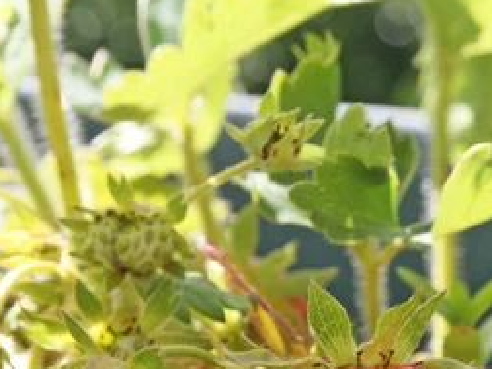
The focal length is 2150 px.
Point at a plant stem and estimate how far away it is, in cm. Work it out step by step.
Pixel: (440, 174)
Edges: (436, 38), (440, 354)
Size in the image = √((440 − 436)² + (354 − 38)²) = 316 px
True size ≈ 6.2 cm
Depth = focal length × true size ÷ size in the image = 2150 × 6.2 ÷ 316 = 42.2 cm
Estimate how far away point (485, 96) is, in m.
0.45
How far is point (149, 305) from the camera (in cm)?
33.4
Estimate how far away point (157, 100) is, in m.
0.38
